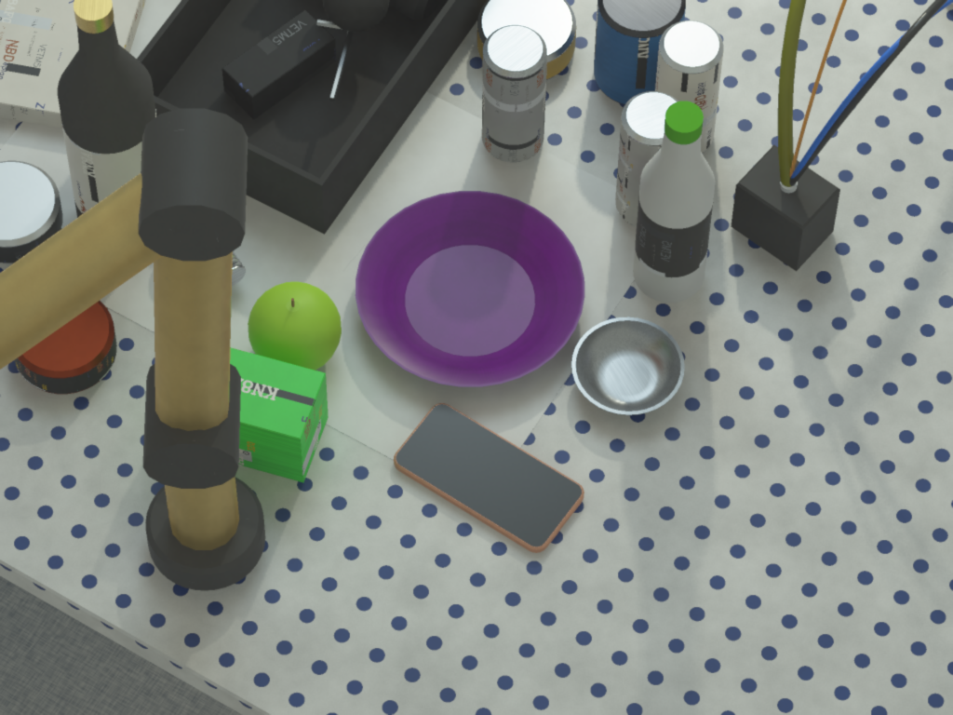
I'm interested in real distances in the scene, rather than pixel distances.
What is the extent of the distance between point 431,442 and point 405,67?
1.081ft

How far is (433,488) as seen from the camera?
2.950m

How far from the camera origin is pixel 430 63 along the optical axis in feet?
10.257

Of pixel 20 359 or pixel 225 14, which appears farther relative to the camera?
pixel 225 14

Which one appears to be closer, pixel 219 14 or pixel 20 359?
pixel 20 359

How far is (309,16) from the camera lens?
3.145 m

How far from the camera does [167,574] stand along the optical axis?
2905 mm

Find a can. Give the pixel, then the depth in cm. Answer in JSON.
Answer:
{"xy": [692, 69], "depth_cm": 300.6}

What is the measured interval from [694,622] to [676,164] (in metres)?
0.362

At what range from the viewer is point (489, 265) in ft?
10.037

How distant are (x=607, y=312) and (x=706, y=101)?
194 mm

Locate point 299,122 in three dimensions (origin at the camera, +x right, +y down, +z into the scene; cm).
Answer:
(-15.1, -20.1, 313.2)

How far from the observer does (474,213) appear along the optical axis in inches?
120.91

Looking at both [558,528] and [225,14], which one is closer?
[558,528]

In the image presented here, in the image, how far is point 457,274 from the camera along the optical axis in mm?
3055

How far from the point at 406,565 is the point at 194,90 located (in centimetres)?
49.1

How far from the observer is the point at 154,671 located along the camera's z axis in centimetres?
388.0

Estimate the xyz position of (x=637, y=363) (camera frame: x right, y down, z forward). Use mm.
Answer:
(133, 5, 3013)
